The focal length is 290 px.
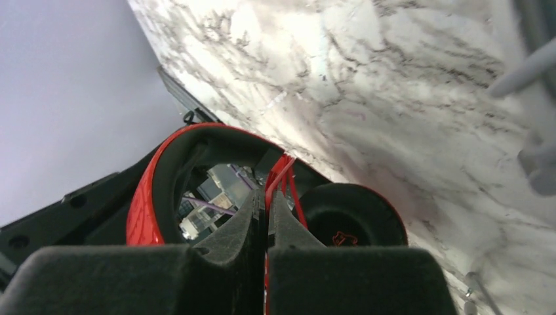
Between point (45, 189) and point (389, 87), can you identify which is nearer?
point (389, 87)

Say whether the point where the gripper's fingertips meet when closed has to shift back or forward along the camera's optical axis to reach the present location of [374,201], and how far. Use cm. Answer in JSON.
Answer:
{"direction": "forward", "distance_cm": 4.6}

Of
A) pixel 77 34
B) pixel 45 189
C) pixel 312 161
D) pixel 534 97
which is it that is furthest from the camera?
pixel 45 189

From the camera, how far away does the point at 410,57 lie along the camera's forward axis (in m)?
0.144

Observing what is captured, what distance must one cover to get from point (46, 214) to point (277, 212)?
14.5 cm

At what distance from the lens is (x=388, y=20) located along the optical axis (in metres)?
0.141

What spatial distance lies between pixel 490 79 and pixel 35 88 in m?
0.743

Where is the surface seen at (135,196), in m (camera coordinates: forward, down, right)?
(0.157, 0.021, -0.080)

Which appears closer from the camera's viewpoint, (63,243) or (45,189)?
(63,243)

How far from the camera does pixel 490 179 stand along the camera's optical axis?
15.1cm

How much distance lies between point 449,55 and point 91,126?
30.07 inches

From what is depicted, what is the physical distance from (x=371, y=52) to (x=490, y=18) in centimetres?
6.1

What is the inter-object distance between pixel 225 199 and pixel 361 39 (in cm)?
91.7

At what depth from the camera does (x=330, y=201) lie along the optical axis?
207mm

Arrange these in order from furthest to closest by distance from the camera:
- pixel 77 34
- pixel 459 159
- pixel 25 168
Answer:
pixel 25 168, pixel 77 34, pixel 459 159

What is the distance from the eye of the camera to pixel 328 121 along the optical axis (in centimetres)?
24.1

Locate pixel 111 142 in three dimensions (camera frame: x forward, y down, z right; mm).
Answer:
(730, -44, -435)

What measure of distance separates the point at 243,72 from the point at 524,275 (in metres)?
0.292

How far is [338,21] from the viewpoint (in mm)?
167

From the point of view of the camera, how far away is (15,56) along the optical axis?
0.524m

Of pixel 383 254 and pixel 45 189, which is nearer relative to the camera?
pixel 383 254

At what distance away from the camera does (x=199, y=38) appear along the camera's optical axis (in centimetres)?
35.8

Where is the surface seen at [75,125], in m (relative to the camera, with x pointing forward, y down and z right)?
(0.653, -0.079, -0.472)

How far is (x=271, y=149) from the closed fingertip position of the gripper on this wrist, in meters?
0.098

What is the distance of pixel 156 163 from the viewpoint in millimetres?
160

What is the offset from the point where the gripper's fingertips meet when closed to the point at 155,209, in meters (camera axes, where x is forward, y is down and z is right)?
(-0.009, 0.006, -0.056)

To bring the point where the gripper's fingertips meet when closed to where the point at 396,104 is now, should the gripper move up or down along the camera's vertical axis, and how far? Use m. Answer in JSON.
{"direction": "up", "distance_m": 0.052}
